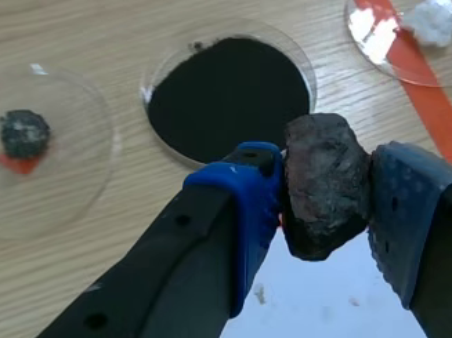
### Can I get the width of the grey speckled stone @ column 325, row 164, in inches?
The grey speckled stone @ column 325, row 164 is approximately 0.8 inches in width.

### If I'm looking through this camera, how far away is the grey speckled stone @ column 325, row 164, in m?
In this image, the depth of the grey speckled stone @ column 325, row 164 is roughly 0.136 metres.

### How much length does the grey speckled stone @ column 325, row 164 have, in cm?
Along its longest axis, the grey speckled stone @ column 325, row 164 measures 3.7 centimetres.

